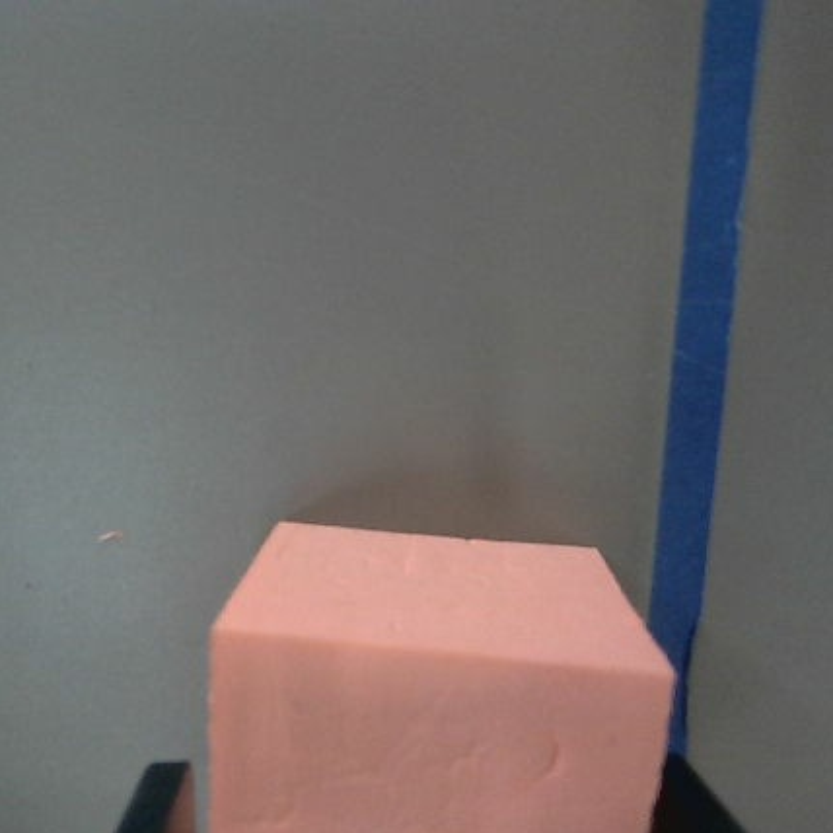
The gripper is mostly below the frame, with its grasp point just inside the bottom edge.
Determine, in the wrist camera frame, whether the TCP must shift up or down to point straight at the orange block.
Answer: Up.
